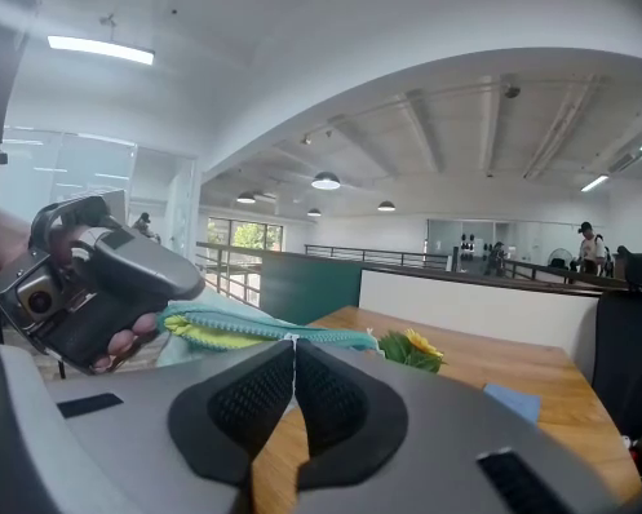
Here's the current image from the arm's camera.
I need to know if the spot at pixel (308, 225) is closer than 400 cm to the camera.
no

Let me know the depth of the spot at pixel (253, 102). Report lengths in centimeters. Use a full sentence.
In camera coordinates, the spot at pixel (253, 102) has a depth of 181 cm.

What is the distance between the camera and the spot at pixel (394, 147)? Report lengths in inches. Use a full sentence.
In camera coordinates, the spot at pixel (394, 147) has a depth of 161 in.

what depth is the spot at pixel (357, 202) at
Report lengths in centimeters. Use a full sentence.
The spot at pixel (357, 202) appears at a camera distance of 581 cm.

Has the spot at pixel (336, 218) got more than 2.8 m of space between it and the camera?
yes

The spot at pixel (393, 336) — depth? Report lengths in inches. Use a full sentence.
The spot at pixel (393, 336) appears at a camera distance of 16 in.

